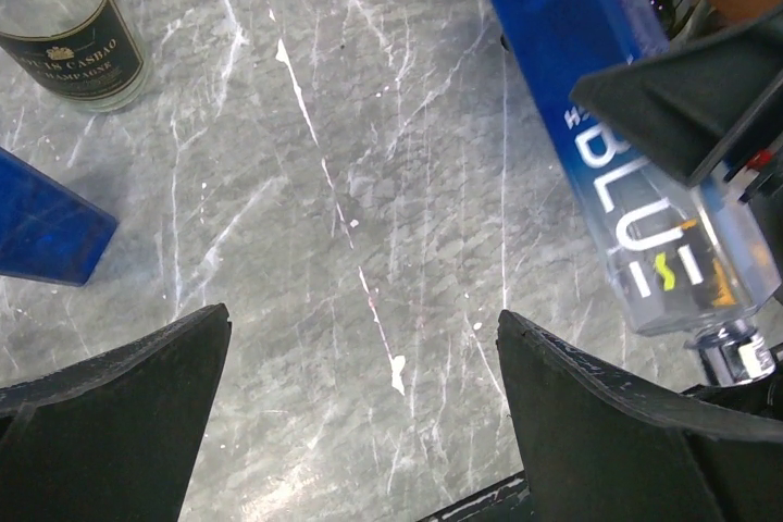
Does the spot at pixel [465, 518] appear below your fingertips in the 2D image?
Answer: Yes.
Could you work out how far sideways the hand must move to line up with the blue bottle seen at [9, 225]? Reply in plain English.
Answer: 188 mm left.
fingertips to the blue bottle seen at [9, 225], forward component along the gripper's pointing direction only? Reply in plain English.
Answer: 85 mm more.
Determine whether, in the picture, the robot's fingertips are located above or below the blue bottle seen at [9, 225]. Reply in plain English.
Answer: In the picture, the robot's fingertips are below the blue bottle seen at [9, 225].
